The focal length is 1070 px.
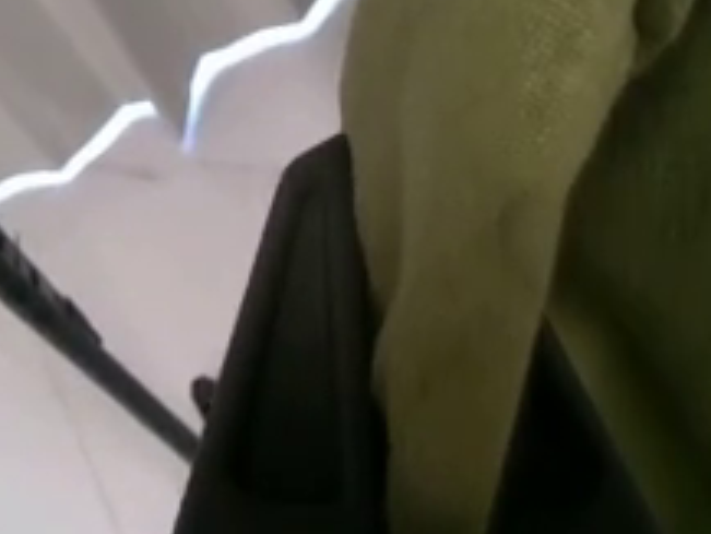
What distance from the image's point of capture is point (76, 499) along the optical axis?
1301mm

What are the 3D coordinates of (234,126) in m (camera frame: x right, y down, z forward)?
(-0.176, -0.205, 1.528)

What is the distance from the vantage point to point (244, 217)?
1.441 meters

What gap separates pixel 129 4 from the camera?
1401mm

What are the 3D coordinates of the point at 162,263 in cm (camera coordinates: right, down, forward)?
(-26.5, -0.5, 144.4)

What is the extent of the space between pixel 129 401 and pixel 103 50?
27.95 inches

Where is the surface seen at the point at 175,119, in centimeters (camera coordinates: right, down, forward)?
(-26.5, -21.7, 153.9)

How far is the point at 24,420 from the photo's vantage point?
1367 millimetres

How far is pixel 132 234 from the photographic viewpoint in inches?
58.23

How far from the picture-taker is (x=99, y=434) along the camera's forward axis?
52.59 inches

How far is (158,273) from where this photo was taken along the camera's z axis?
1.439m

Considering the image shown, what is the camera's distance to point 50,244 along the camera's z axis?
4.931 feet

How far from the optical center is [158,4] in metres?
1.438
